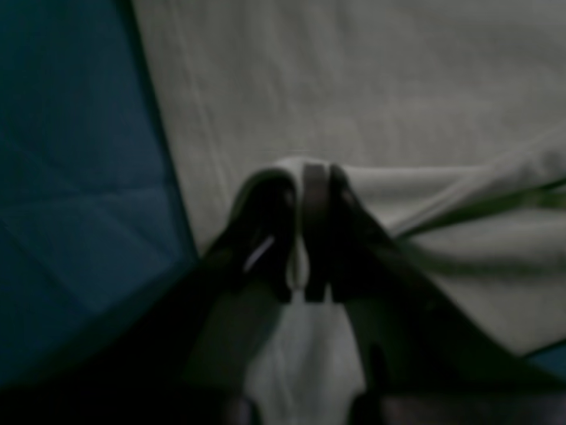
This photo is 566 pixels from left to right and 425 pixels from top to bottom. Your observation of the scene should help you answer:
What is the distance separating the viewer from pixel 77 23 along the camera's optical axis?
16.6 centimetres

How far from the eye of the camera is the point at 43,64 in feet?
0.530

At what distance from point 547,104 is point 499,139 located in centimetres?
4.1

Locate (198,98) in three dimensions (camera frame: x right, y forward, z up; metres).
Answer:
(-0.040, 0.160, 0.055)

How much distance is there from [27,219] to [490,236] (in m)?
0.213

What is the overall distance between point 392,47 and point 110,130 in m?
0.150

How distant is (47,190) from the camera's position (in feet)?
0.498

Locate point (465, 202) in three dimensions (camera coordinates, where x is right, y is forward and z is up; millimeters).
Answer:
(89, 148, 5)

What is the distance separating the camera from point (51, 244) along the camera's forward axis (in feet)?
0.488

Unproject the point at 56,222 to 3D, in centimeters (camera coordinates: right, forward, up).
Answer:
(-9.9, 15.0, -0.5)

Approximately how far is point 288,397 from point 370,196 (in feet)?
0.313

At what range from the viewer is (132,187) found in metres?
0.153

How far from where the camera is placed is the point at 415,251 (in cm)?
14.5

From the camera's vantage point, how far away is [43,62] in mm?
162

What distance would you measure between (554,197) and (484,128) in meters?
0.051

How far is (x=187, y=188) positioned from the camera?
0.154 metres

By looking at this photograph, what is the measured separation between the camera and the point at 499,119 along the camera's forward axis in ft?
0.543

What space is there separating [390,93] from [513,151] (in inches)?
2.86
